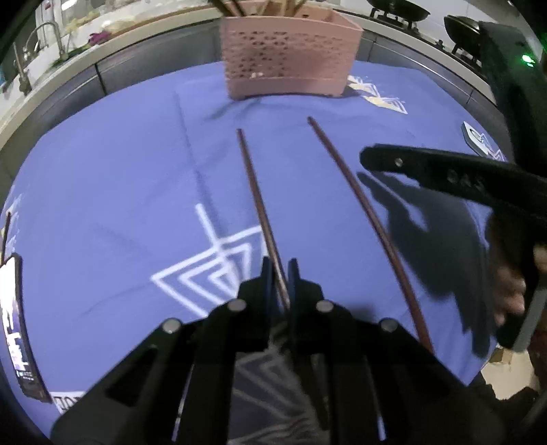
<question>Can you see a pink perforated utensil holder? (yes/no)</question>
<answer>yes</answer>
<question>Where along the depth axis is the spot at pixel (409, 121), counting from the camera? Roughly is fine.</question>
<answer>Somewhere near 0.24 metres.</answer>
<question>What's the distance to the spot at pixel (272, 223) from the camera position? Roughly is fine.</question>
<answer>0.14 metres.</answer>
